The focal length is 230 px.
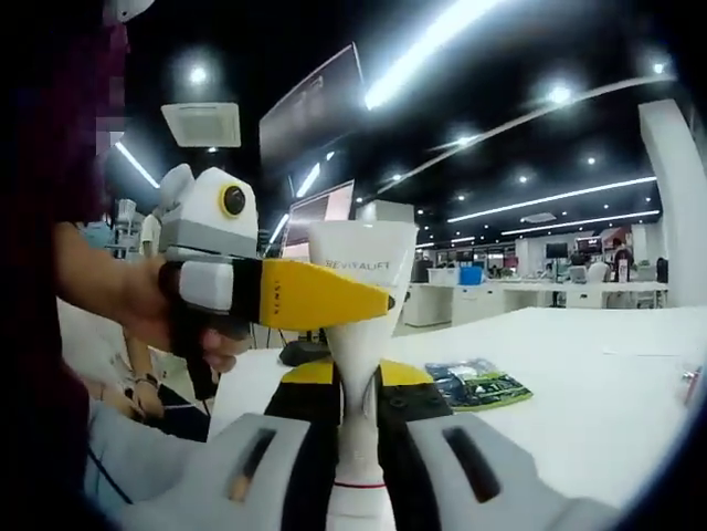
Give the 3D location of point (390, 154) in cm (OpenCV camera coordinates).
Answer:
(52.7, -170.0, 352.5)

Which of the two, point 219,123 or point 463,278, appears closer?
point 219,123

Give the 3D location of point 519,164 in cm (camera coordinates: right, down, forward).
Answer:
(280.9, -164.0, 310.9)

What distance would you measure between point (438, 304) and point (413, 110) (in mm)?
2873

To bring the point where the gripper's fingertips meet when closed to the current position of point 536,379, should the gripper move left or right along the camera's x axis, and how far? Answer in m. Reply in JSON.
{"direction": "right", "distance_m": 0.240}

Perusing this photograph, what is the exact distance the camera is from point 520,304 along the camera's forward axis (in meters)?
2.290

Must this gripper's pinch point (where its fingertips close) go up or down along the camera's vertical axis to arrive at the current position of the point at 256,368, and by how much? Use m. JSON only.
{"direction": "down", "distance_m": 0.116}

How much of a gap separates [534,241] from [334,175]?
495.2cm

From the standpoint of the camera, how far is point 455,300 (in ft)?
9.180

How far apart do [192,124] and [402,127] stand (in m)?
2.692

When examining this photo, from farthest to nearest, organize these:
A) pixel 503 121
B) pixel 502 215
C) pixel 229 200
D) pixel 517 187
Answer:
pixel 502 215 → pixel 517 187 → pixel 503 121 → pixel 229 200

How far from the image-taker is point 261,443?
4.6cm

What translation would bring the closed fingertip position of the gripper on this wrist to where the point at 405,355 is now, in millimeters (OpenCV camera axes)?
(77, 124, 273)

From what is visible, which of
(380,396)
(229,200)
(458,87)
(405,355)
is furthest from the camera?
(458,87)

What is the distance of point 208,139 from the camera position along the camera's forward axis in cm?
220.8

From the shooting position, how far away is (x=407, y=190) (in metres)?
4.931

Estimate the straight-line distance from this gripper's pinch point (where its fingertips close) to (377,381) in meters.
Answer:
0.035

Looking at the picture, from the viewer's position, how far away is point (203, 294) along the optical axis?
0.277 ft

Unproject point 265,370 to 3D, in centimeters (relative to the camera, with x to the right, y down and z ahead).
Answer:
(-14.2, 17.1, 31.0)

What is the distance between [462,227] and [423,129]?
3135 mm

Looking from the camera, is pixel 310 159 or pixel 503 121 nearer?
pixel 310 159

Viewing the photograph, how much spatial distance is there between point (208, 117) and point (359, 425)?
2.845 m

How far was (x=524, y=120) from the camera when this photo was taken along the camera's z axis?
1.840m

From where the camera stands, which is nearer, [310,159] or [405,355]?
[405,355]

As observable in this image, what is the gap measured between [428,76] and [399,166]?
6.823 ft

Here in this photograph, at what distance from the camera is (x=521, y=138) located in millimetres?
2463

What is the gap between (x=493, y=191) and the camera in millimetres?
4280
